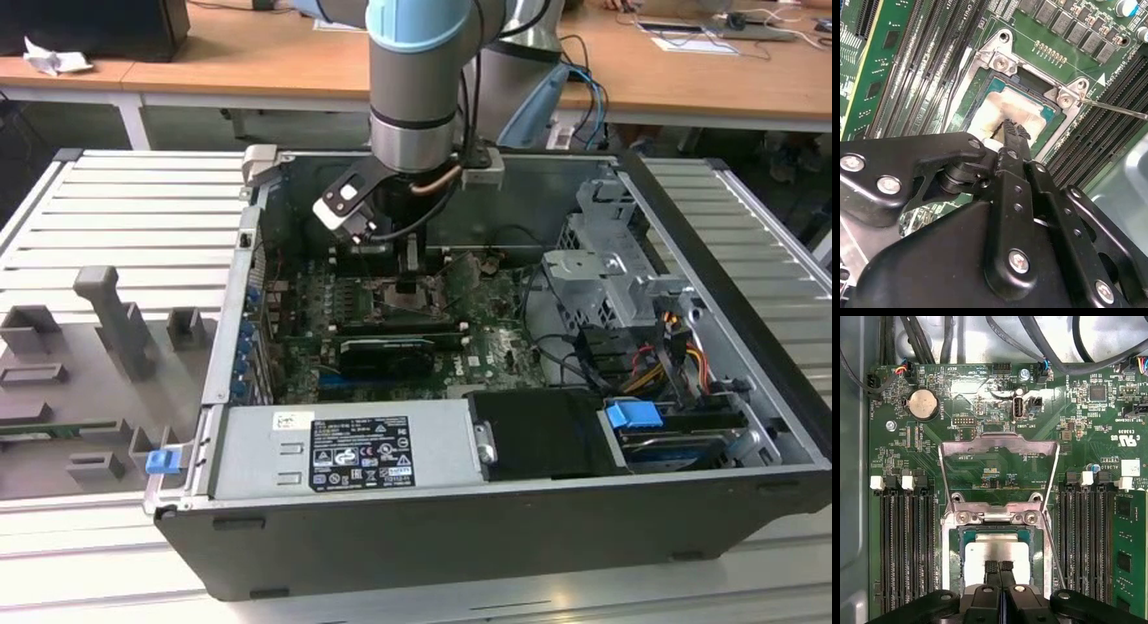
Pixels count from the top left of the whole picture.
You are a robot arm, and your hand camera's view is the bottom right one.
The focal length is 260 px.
Q1. The thin locking lever at x=1054, y=555 is less than 0.084 metres from camera, true? Yes or no?
A1. no

Q2. What depth does the camera see the cpu cover at x=999, y=444 at in m?
A2. approx. 0.171 metres

Q3. I want to know how far the surface at x=1014, y=381 is from the camera. [m]
A3. approx. 0.181 metres

